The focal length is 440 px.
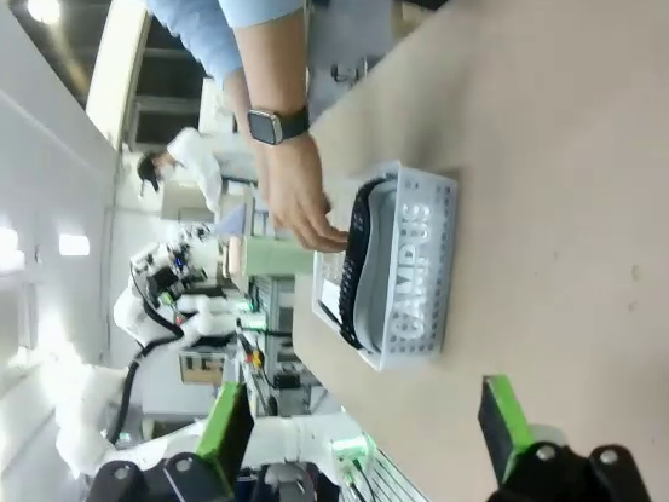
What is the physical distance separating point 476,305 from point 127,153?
5349mm

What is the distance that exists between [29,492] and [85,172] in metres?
3.114

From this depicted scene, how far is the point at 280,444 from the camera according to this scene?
90.9 cm

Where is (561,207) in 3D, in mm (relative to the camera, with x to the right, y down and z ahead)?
(173, -34, 302)

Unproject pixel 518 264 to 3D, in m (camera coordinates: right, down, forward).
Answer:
(0.155, 0.011, 0.349)

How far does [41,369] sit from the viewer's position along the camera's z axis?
9.661 ft

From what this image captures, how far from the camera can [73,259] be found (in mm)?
3842

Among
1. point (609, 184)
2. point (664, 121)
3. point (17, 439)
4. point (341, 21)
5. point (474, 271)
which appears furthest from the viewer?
point (341, 21)

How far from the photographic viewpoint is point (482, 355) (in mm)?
388

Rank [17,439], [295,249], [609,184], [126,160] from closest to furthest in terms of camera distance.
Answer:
[609,184]
[295,249]
[17,439]
[126,160]

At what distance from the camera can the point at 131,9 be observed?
4805mm

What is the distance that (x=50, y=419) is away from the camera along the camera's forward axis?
2.951m

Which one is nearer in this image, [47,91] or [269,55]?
[269,55]

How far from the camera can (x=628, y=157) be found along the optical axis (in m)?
0.239

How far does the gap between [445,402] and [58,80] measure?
3916 mm

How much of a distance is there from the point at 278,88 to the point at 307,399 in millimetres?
2233

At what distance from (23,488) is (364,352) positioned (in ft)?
10.843

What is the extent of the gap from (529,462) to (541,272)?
24.6cm

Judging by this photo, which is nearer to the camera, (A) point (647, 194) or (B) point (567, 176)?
(A) point (647, 194)

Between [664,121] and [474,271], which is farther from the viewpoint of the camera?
[474,271]

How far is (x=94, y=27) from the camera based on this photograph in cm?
478.5

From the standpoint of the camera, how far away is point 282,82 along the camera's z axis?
430mm

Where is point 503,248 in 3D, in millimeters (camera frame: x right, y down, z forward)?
(150, -2, 369)
